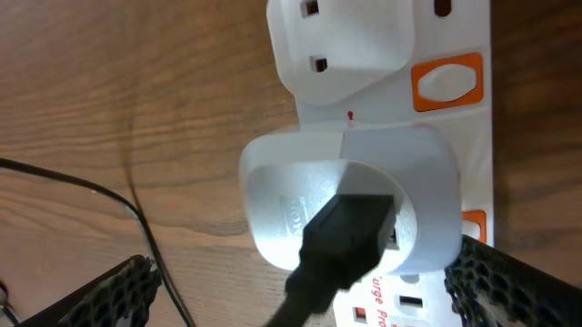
The white adapter @ (273, 196) appears at a camera distance of 3.7 inches.
As far as I can tell, point (451, 211) is 3.0 inches from the camera.
The real-world distance between point (263, 240) and the orange switch @ (446, 81) is approximately 3.1 inches.
